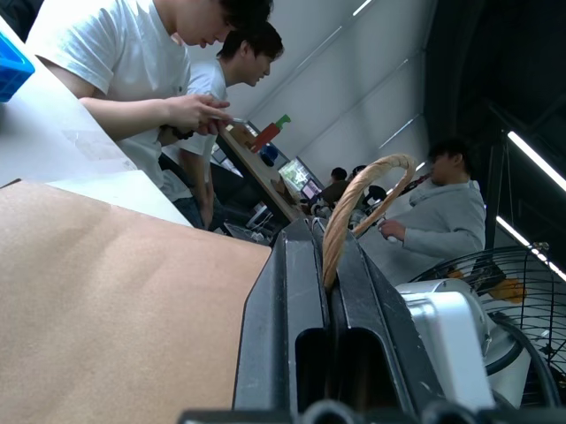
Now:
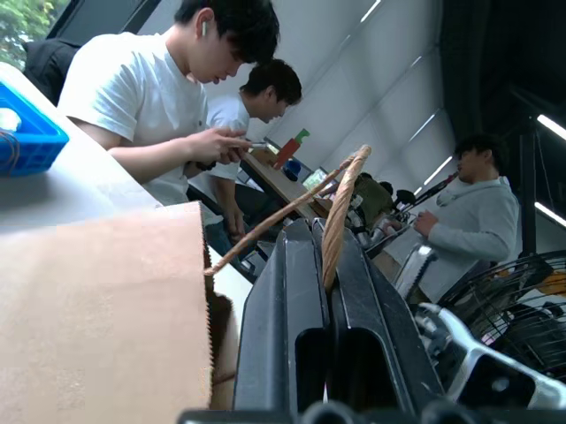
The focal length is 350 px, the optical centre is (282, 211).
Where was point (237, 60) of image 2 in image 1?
[228, 25]
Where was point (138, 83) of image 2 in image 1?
[118, 32]
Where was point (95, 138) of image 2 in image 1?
[65, 83]
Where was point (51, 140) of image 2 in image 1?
[14, 66]
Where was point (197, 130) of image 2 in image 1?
[177, 94]
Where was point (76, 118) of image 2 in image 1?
[45, 59]
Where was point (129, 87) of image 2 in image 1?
[108, 35]
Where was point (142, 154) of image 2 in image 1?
[116, 108]
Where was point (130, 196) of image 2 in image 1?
[98, 147]
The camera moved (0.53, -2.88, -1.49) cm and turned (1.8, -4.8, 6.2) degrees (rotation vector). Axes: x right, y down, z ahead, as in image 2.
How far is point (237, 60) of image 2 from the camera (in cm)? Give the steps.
Same point in image 1: (228, 25)
Lens distortion: small
With the camera's turn undone = (228, 25) rotated by (-1.8, 4.8, -6.2) degrees = (240, 46)
Parallax in y = 46 − 60 = -14 px
Pixels from centre = 46 − 211 = -165 px
Depth = (focal length × move down − pixels from centre × move ahead) / parallax = (350 × (-2.88) − (-165) × (-1.49)) / (-14) = (-1008 − 245.85) / (-14) = -1253.85 / (-14) = 89.6 cm
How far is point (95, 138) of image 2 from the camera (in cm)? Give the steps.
Same point in image 1: (65, 83)
Lens distortion: small
With the camera's turn undone = (65, 83) rotated by (-1.8, 4.8, -6.2) degrees = (94, 122)
Parallax in y = 122 − 138 = -16 px
Pixels from centre = 122 − 211 = -89 px
Depth = (focal length × move down − pixels from centre × move ahead) / parallax = (350 × (-2.88) − (-89) × (-1.49)) / (-16) = (-1008 − 132.61) / (-16) = -1140.61 / (-16) = 71.3 cm
